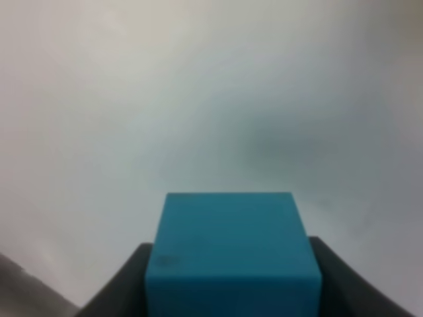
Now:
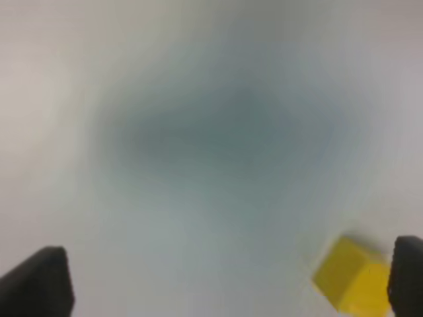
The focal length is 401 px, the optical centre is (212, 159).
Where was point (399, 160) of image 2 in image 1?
out of view
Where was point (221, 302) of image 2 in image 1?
[247, 31]
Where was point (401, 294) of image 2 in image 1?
on the gripper
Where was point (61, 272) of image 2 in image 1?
on the gripper
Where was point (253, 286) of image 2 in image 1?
[297, 11]
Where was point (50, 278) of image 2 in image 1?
on the gripper
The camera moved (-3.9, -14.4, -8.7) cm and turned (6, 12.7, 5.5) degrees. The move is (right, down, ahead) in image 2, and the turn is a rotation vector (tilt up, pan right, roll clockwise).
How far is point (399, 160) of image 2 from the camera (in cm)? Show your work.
In image 1: out of view, so can't triangulate
Depth by eye ~ 29.5 cm
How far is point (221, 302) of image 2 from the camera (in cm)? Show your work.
In image 1: (247, 31)
Lens distortion: small
Without the rotation = (247, 31) rotated by (-6, -12.7, -5.5) degrees = (148, 77)
Parallax in y = 77 - 302 = -225 px
Pixels from centre = 77 - 159 = -82 px
Depth = (focal length * move down - pixels from centre * move ahead) / parallax = (401 * (-14.4) - (-82) * (-8.7)) / (-225) = (-5774.4 - 713.4) / (-225) = -6487.8 / (-225) = 28.8 cm
